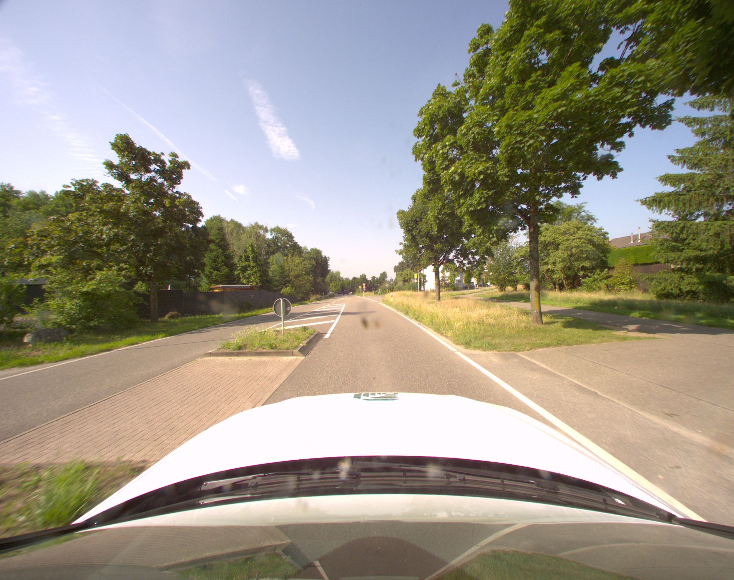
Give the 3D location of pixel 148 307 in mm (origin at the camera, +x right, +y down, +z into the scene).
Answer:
(-13181, 1110, 16204)

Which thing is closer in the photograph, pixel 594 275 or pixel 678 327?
pixel 678 327

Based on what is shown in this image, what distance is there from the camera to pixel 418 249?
2140 cm

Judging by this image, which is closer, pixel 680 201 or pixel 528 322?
pixel 528 322

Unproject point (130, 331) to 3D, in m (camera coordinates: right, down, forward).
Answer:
(-9.28, 1.64, 10.53)

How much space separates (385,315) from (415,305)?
167cm

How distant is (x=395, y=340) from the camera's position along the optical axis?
7.60 meters

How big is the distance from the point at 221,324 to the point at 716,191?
77.5ft

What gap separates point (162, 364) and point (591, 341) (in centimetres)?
928

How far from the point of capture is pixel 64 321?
10004 mm

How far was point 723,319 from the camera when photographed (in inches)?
314

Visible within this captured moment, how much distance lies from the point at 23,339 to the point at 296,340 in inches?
342

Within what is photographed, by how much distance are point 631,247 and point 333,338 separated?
2713 centimetres

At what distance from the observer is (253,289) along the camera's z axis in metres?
25.2

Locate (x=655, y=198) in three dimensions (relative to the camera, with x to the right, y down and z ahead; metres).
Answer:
(14.76, -4.60, 14.30)

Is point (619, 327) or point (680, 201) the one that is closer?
point (619, 327)

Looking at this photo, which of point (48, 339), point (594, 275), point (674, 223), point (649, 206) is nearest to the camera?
point (48, 339)

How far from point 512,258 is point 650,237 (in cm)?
1738

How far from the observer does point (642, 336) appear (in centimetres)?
630

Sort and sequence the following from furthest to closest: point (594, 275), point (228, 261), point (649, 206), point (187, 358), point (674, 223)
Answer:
point (228, 261)
point (594, 275)
point (649, 206)
point (674, 223)
point (187, 358)

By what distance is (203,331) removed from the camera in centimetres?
1059

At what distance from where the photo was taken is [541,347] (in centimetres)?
610

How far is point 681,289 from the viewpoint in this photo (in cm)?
1481
